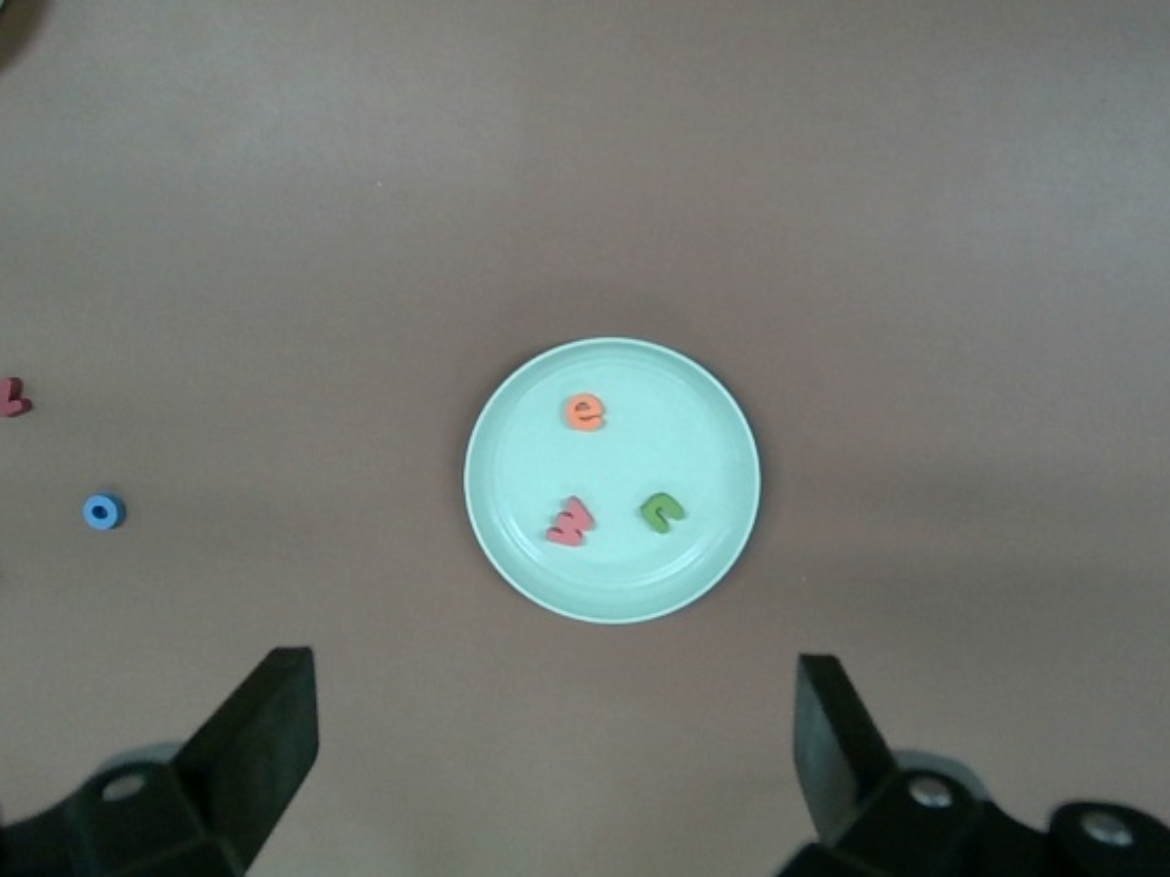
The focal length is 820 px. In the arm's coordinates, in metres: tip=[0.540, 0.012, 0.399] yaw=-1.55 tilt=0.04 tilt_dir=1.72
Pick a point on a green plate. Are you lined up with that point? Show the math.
Green plate: at (612, 372)
Where the gripper would land: (615, 391)
Error right in the image: about -0.002 m
Error up in the image: about 0.014 m
Image right, in the arm's axes = (cos(yaw), sin(yaw)) = (cos(-1.55), sin(-1.55)) = (0.021, -1.000)
Image up, in the arm's axes = (-sin(yaw), cos(yaw)) = (1.000, 0.021)
Move = error right * image right + error up * image up = -0.002 * (0.021, -1.000) + 0.014 * (1.000, 0.021) = (0.014, 0.002) m
Goal = tip + move = (0.540, 0.012) + (0.014, 0.002) = (0.554, 0.014) m
Distance to move = sqrt(0.014^2 + 0.002^2) = 0.014 m
Lined up (within 0.02 m)? 0.014 < 0.02, so yes
